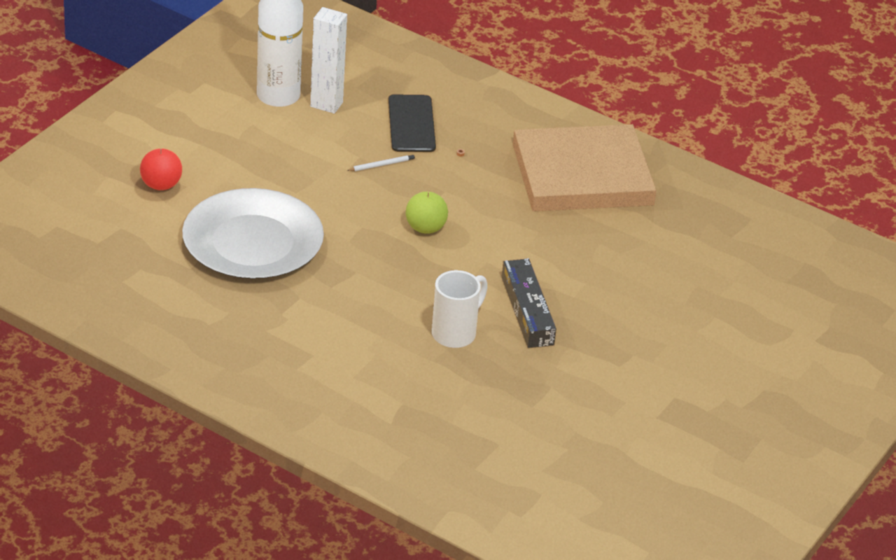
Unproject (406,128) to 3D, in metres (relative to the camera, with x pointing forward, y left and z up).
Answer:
(4.445, 0.072, 0.263)

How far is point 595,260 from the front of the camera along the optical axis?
4217 mm

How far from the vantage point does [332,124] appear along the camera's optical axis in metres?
4.453

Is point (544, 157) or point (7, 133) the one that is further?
point (7, 133)

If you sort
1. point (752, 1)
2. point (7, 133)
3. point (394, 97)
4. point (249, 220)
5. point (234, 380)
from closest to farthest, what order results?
point (234, 380)
point (249, 220)
point (394, 97)
point (7, 133)
point (752, 1)

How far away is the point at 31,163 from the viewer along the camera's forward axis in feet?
14.161

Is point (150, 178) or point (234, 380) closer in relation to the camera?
point (234, 380)

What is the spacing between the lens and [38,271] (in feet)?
13.467

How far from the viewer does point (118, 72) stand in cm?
580.1

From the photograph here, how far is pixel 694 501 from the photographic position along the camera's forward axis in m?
3.804

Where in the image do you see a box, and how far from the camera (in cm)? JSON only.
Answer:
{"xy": [328, 59], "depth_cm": 441.0}

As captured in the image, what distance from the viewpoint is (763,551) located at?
12.252 feet

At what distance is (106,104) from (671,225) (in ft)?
3.299

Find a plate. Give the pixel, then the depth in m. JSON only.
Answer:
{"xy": [253, 232], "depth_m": 4.208}

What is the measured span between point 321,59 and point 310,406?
0.766 m

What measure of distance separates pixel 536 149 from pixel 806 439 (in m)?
0.766

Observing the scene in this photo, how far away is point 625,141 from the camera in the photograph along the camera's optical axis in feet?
14.493

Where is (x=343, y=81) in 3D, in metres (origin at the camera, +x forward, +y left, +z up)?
(4.472, 0.183, 0.346)

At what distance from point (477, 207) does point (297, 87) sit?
42.0 centimetres
